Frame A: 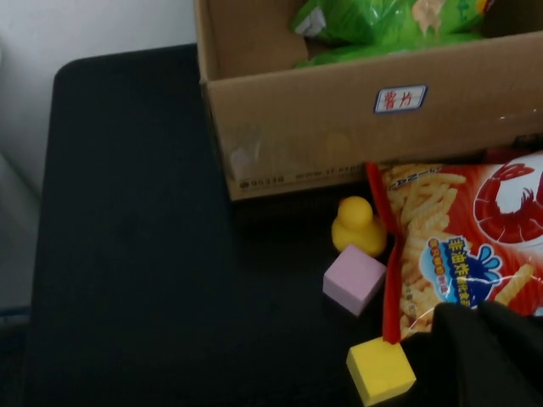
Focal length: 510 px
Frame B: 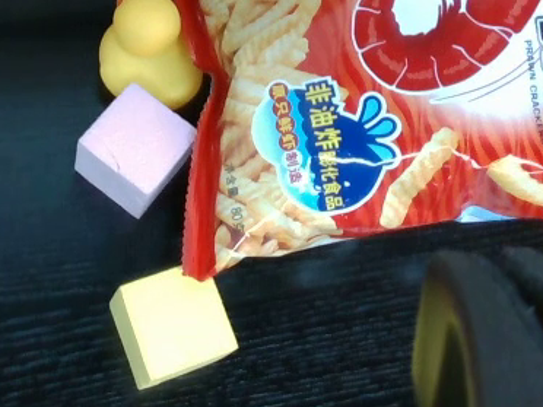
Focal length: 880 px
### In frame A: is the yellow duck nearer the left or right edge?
right

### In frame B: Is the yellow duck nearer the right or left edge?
left

